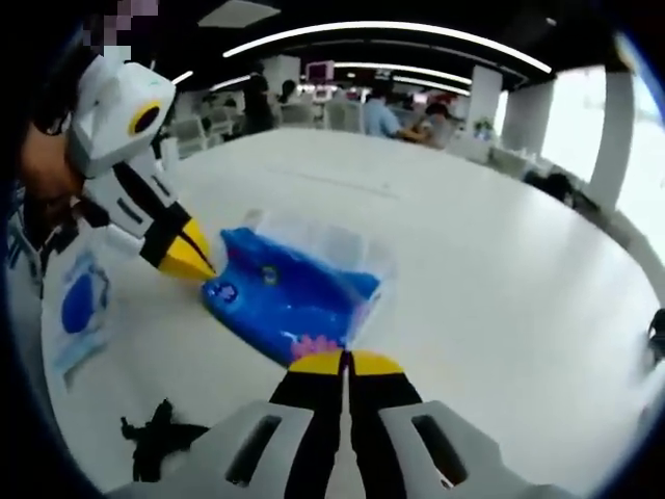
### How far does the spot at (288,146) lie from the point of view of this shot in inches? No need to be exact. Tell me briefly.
Estimated at 24 inches.

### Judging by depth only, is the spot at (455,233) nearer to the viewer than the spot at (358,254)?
no

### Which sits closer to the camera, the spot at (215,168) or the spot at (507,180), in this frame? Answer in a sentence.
The spot at (215,168) is the nearer one.

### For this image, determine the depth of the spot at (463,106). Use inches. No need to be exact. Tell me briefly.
About 148 inches.

